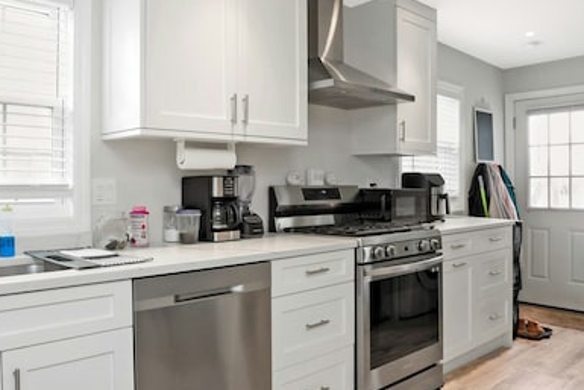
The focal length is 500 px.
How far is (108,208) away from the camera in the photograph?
2.33 metres

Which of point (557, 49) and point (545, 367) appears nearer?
point (545, 367)

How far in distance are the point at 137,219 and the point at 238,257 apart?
617mm

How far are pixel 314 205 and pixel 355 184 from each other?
692 millimetres

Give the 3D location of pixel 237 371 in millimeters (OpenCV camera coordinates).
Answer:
(-231, 734, 2036)

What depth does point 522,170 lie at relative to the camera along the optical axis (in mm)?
5637

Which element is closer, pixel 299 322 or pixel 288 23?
pixel 299 322

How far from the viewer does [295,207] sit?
10.4 feet

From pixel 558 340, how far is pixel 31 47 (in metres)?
4.37

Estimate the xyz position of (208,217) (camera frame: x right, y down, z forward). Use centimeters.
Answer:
(-43, 12, 253)

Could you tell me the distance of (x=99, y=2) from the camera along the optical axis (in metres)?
2.34

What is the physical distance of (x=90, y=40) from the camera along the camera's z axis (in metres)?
2.30

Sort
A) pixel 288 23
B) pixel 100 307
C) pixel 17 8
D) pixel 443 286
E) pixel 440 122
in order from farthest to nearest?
pixel 440 122 > pixel 443 286 > pixel 288 23 > pixel 17 8 > pixel 100 307

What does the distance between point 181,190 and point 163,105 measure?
1.92 ft

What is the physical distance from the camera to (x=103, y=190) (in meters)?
2.32

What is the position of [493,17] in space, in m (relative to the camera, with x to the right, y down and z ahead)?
(1.57, -1.39, 4.11)

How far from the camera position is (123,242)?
7.49 feet

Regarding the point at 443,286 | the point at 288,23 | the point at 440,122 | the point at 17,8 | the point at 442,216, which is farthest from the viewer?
the point at 440,122

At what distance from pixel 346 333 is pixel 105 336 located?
1.32m

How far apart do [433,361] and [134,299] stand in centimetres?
203

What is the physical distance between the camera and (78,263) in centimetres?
176

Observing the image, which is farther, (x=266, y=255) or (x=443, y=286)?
(x=443, y=286)

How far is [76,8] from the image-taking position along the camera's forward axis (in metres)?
2.26
